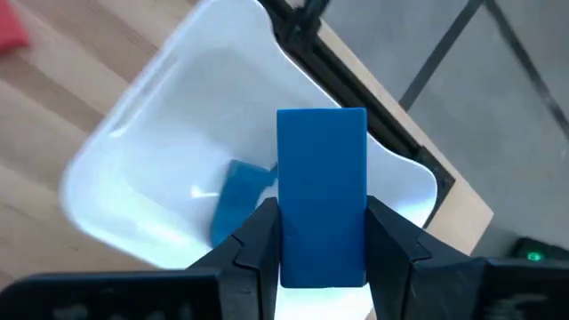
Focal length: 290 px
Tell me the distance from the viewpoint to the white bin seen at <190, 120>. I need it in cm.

21.7 cm, roughly.

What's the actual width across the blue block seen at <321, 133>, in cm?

Around 2.9 cm across.

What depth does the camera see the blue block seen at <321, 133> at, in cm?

Looks like 9.5 cm.

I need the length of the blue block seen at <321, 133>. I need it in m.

Approximately 0.059 m.

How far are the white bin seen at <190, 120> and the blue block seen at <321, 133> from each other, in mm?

150 mm

